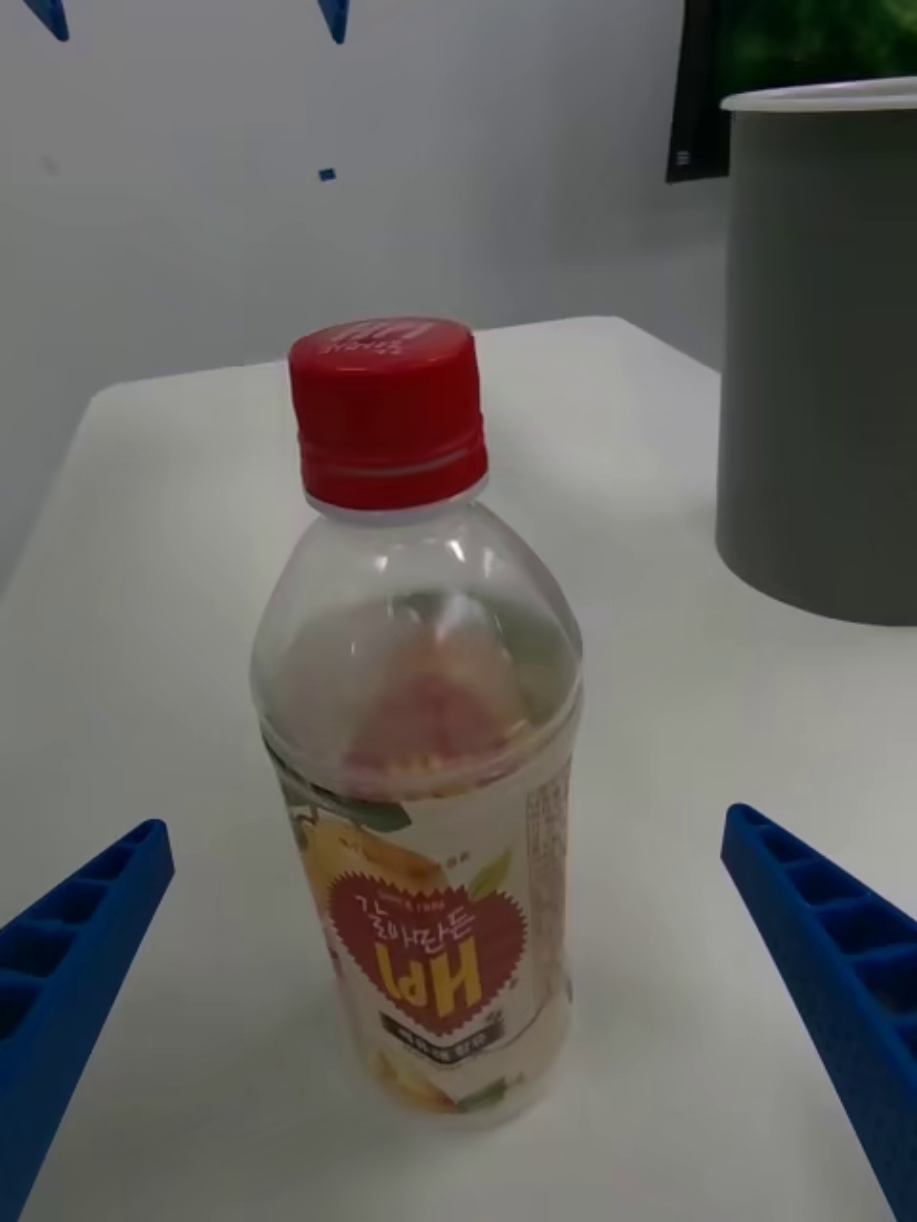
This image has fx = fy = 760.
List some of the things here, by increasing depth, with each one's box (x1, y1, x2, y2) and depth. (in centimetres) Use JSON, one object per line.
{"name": "plastic bottle", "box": [252, 319, 581, 1119], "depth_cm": 12.5}
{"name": "gray bin", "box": [716, 78, 917, 624], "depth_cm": 36.8}
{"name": "black framed screen", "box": [667, 0, 917, 181], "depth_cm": 123.4}

